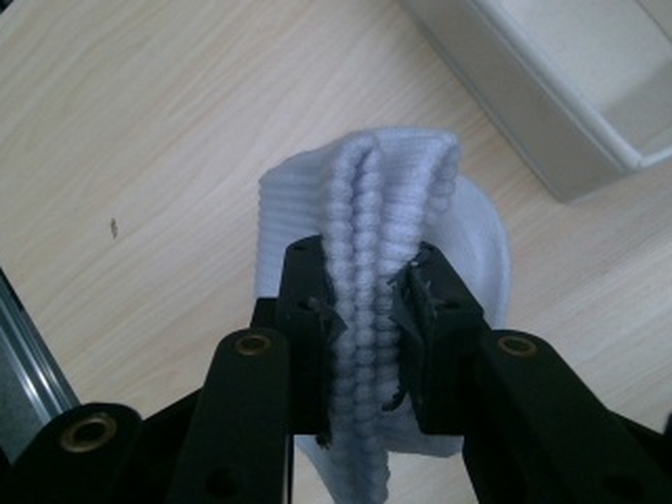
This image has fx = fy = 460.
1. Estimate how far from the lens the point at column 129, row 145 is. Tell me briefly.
35.6 centimeters, roughly.
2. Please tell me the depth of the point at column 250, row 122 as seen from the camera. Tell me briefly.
Somewhere near 33.6 centimeters.
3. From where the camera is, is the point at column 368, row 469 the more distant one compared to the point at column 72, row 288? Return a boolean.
false
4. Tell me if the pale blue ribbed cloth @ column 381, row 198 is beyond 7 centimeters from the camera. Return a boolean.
true
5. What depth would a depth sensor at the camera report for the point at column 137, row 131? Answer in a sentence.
I'd say 35.4 centimeters.
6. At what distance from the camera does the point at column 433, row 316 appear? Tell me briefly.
About 7.9 centimeters from the camera.
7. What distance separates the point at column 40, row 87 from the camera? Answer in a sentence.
Its depth is about 37.3 centimeters.
